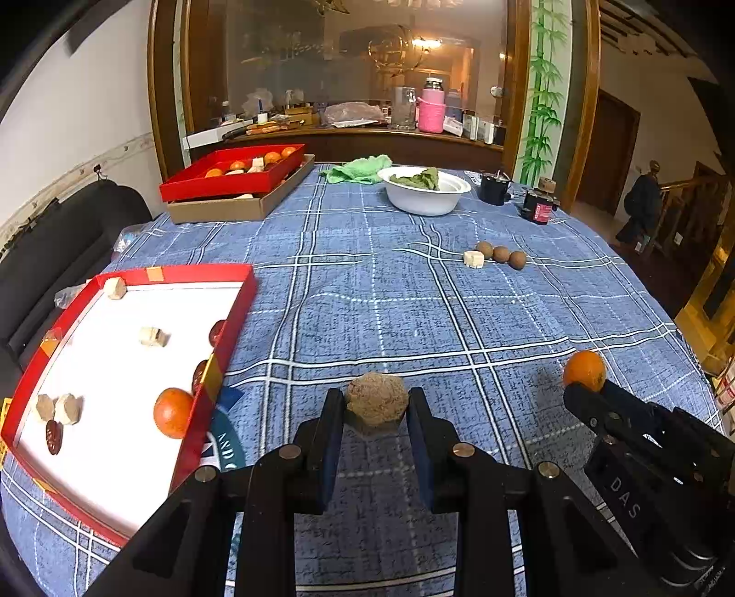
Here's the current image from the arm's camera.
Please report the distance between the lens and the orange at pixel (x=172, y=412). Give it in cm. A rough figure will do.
About 14 centimetres.

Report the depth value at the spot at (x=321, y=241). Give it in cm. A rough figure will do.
Looks like 34 centimetres.

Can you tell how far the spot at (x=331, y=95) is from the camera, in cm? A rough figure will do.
Roughly 80 centimetres.

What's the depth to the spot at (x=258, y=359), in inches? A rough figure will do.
The depth is 8 inches.

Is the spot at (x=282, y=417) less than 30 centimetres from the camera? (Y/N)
Y

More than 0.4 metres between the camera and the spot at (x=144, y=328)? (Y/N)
N

